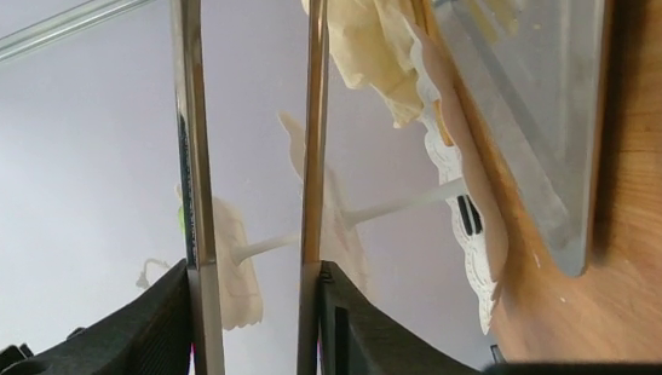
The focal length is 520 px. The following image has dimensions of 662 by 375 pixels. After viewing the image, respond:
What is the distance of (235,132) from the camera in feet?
2.900

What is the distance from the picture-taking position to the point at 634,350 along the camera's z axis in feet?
0.676

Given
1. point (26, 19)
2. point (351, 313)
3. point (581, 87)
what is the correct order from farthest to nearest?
point (26, 19)
point (581, 87)
point (351, 313)

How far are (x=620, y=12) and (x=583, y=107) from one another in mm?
34

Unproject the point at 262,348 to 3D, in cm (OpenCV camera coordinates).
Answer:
(-12.4, 28.9, 91.3)

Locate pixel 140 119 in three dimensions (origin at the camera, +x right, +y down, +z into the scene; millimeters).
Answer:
(-334, -120, 888)

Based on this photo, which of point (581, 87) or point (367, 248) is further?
point (367, 248)

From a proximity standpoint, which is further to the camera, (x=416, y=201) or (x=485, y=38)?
(x=416, y=201)

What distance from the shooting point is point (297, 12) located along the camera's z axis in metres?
0.852

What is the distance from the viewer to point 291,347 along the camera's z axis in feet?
2.972

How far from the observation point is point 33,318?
950 millimetres

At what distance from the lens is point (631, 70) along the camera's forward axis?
0.149 metres

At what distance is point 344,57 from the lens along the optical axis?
54.7cm

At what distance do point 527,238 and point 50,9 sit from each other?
828 mm

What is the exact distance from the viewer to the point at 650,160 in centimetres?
15.2

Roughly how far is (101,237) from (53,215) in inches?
4.02

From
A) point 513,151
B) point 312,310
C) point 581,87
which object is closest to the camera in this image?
point 312,310

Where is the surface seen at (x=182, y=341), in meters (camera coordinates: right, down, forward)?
(-0.033, 0.034, 0.112)

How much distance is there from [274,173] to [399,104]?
0.991ft

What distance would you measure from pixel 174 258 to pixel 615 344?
793 mm

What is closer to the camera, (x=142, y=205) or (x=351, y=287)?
(x=351, y=287)

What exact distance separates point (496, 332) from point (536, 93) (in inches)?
22.38

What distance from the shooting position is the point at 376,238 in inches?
34.29
